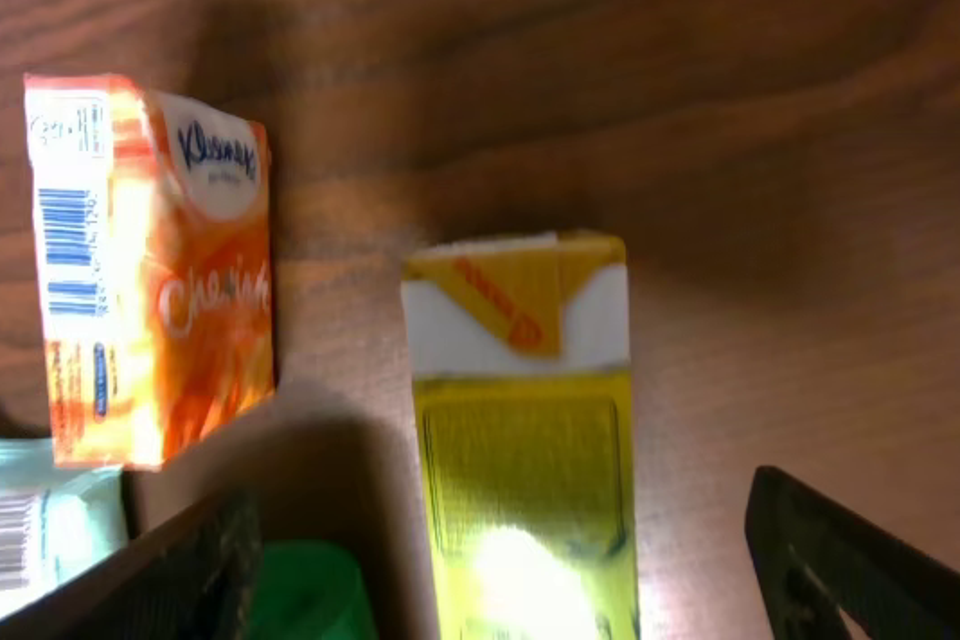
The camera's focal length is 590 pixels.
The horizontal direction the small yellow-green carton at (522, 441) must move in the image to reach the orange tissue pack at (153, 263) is left.
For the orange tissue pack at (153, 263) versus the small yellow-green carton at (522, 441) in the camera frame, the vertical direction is up.
